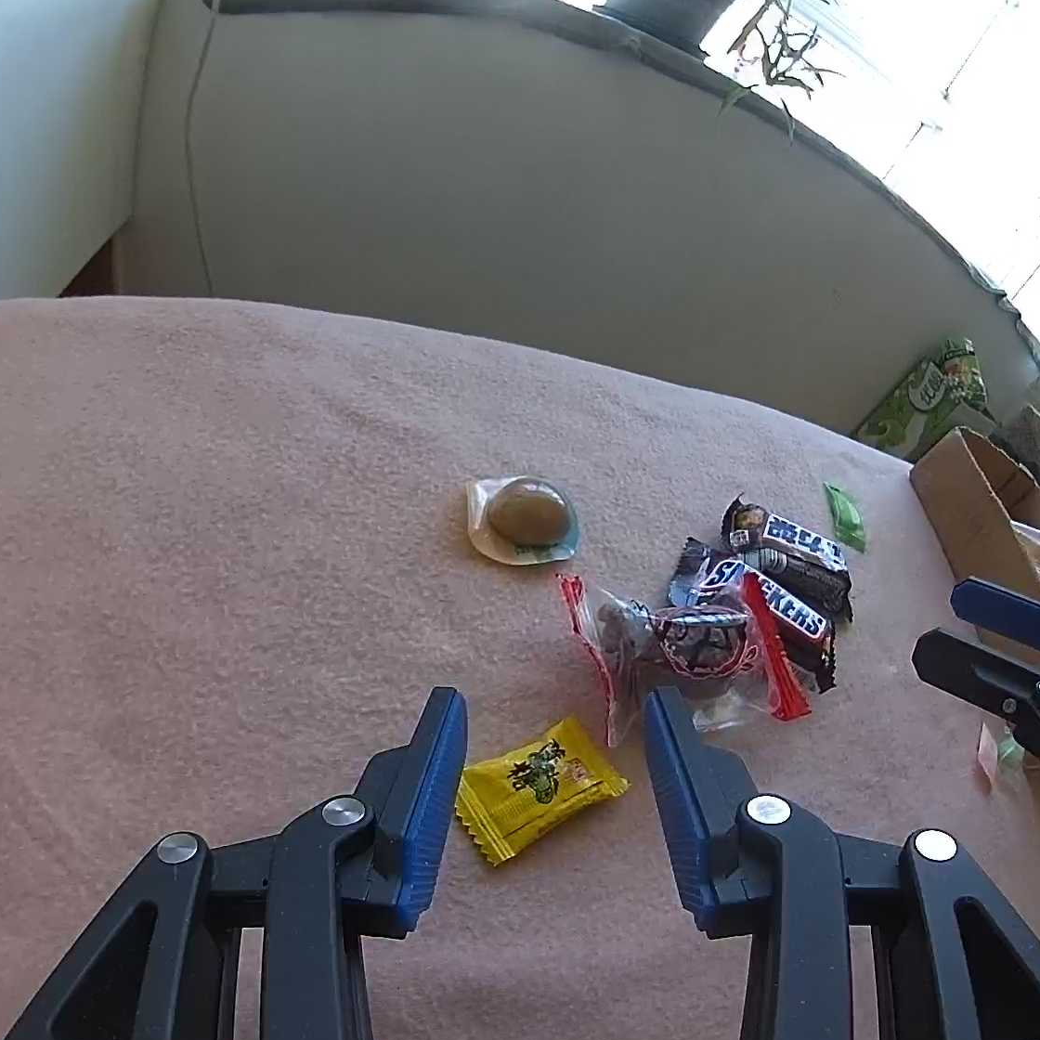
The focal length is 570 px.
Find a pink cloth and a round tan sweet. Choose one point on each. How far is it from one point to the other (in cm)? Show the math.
Pink cloth: pixel (150, 565), depth ~ 14.0 cm
Round tan sweet: pixel (527, 511), depth ~ 19.3 cm
Offset across the image ~ 11.3 cm
Depth offset = 19.3 - 14.0 = 5.3 cm
Distance = sqrt(offset across the image**2 + depth offset**2) = sqrt(11.3**2 + 5.3**2) = 12.5 cm
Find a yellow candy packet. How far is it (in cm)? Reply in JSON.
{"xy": [517, 796], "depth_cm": 14.2}
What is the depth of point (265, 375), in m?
0.196
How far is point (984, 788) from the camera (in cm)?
22.2
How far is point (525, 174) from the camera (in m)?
0.507
